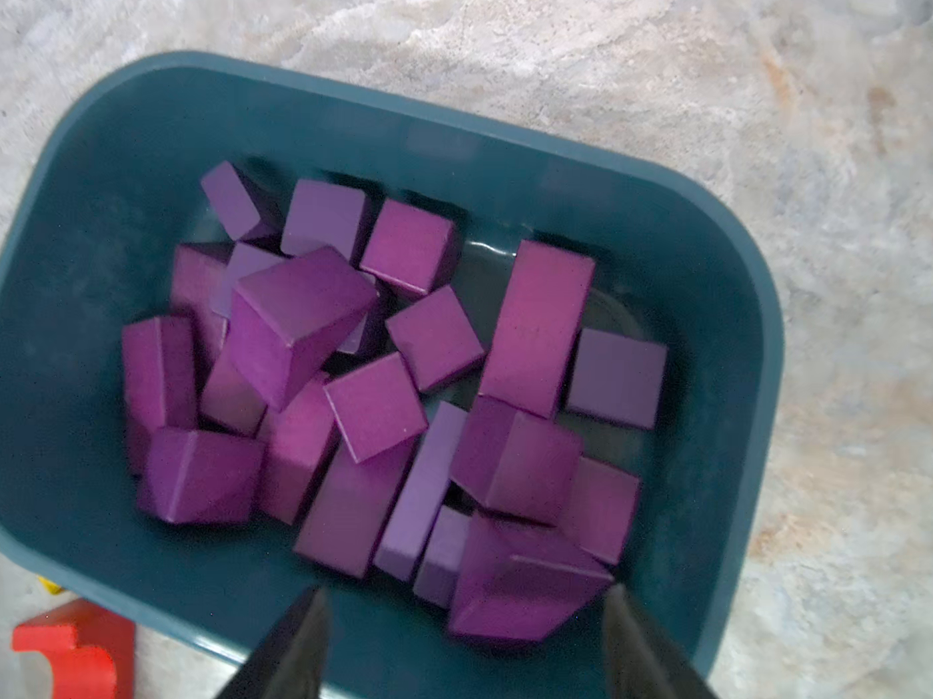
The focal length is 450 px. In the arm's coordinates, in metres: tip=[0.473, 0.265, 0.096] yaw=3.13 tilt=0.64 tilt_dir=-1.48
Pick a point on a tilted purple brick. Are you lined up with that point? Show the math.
Tilted purple brick: at (523, 578)
Where the gripper would land if lowered straight down: (488, 562)
Gap right in the image ≈ 0.010 m
Gap up in the image ≈ -0.001 m
Image right, in the arm's axes = (cos(yaw), sin(yaw)) = (cos(3.13), sin(3.13)) = (-1.000, 0.012)
Image up, in the arm's axes = (-sin(yaw), cos(yaw)) = (-0.012, -1.000)
Move = gap right · image right + gap up · image up = 0.010 · (-1.000, 0.012) + (-0.001) · (-0.012, -1.000) = (-0.010, 0.001) m
Target = tip + move = (0.473, 0.265) + (-0.010, 0.001) = (0.463, 0.266) m
Length of the move = √((-0.010)² + 0.001²) = 0.010 m
Lined up (within 0.02 m)? 0.010 < 0.02, so yes
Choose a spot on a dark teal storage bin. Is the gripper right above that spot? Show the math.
Dark teal storage bin: at (72, 301)
Where the gripper would land if lowered straight down: (488, 562)
Gap right in the image ≈ -0.143 m
Gap up in the image ≈ 0.076 m
Image right, in the arm's axes = (cos(yaw), sin(yaw)) = (cos(3.13), sin(3.13)) = (-1.000, 0.012)
Image up, in the arm's axes = (-sin(yaw), cos(yaw)) = (-0.012, -1.000)
Move = gap right · image right + gap up · image up = -0.143 · (-1.000, 0.012) + 0.076 · (-0.012, -1.000) = (0.142, -0.078) m
Target = tip + move = (0.473, 0.265) + (0.142, -0.078) = (0.615, 0.187) m
Length of the move = √(0.142² + (-0.078)²) = 0.162 m
Lined up (within 0.02 m)? 0.162 ≥ 0.02, so no
